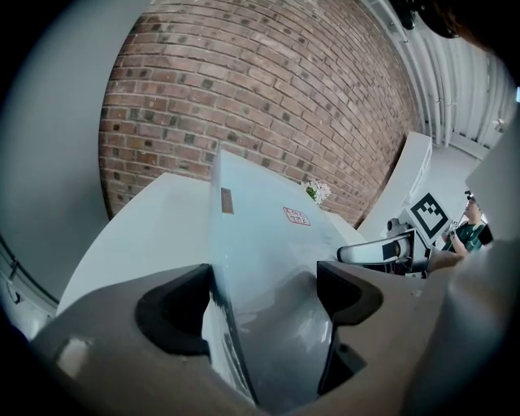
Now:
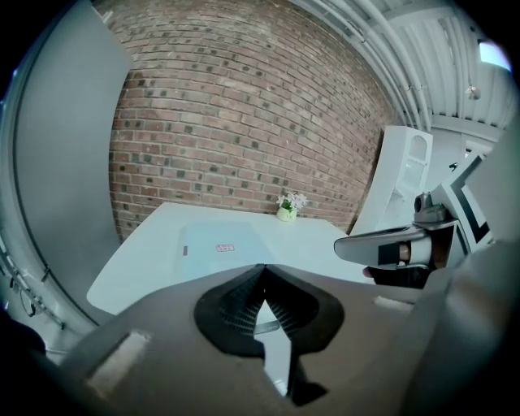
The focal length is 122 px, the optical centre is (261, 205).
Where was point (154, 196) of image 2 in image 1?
[153, 164]
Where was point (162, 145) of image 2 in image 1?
[171, 99]
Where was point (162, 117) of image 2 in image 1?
[175, 66]
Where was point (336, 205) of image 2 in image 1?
[350, 201]
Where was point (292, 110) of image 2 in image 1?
[330, 88]
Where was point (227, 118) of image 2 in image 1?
[259, 79]
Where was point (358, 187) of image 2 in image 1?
[373, 186]
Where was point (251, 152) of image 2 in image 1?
[280, 125]
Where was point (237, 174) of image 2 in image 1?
[260, 148]
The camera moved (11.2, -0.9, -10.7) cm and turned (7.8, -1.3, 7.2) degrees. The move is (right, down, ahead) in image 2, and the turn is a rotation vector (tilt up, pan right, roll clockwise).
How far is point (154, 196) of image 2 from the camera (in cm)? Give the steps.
Match in image 1: (153, 164)
Lens distortion: too large to triangulate
Depth ≈ 55.7 cm
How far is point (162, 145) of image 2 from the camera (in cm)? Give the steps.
Match in image 1: (171, 99)
Lens distortion: too large to triangulate
Depth ≈ 48.3 cm
